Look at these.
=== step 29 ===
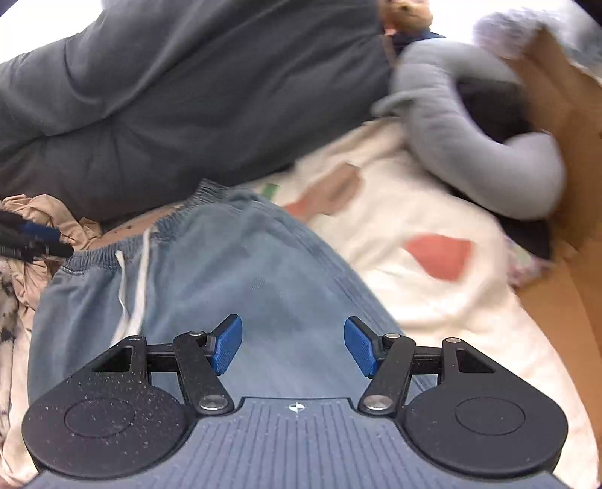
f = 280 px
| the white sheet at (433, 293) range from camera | 26.9 centimeters. |
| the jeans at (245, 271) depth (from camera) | 30.6 centimeters. |
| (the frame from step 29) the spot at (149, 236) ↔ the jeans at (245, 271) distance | 17.6 centimeters. |
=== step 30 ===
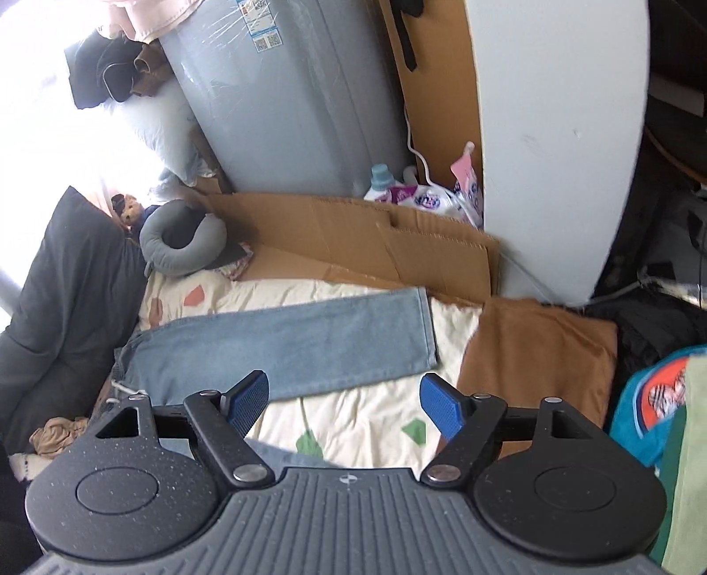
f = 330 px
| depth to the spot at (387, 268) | 78.2 centimeters. |
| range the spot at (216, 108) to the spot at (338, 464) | 86.8 centimeters. |
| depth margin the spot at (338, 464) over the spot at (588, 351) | 12.8 centimeters. |
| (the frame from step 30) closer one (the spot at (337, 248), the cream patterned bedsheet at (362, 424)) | The cream patterned bedsheet at (362, 424). |
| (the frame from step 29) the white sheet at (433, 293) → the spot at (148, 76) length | 44.6 centimeters. |
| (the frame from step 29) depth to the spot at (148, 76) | 28.3 centimeters. |
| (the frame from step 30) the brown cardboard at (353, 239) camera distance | 77.4 centimeters. |
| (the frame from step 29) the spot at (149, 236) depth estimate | 36.9 centimeters. |
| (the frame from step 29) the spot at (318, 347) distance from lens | 27.3 centimeters. |
